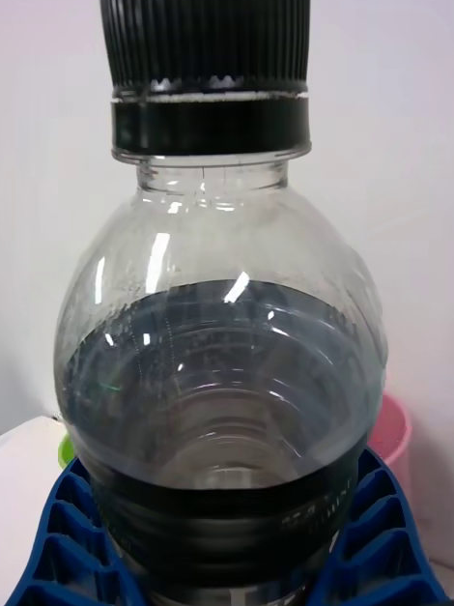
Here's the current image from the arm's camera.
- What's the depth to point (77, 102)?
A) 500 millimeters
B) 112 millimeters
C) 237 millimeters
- A)
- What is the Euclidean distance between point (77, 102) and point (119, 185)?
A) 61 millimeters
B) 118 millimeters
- B)
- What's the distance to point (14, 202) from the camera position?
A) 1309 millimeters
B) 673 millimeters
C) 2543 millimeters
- B)
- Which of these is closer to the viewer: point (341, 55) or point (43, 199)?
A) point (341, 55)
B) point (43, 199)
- A)
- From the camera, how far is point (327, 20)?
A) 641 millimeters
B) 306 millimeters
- B)
